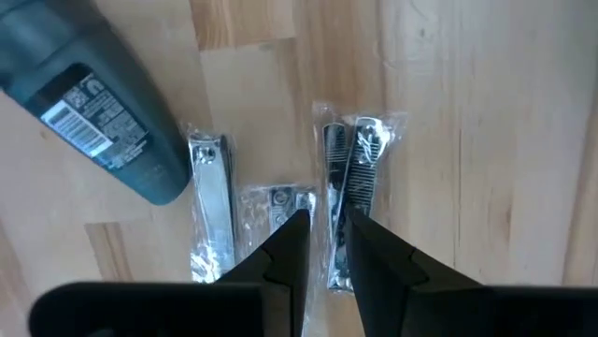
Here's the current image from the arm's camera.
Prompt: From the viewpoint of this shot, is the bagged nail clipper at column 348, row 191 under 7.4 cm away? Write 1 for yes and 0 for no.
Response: 0

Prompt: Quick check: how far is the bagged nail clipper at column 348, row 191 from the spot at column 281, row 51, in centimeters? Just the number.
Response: 6.6

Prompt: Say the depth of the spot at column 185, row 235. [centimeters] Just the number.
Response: 15.9

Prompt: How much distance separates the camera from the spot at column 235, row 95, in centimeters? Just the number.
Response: 13.6

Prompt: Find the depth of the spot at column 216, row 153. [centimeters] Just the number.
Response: 13.1

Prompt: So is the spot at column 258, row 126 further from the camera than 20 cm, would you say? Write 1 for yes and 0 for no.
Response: 0

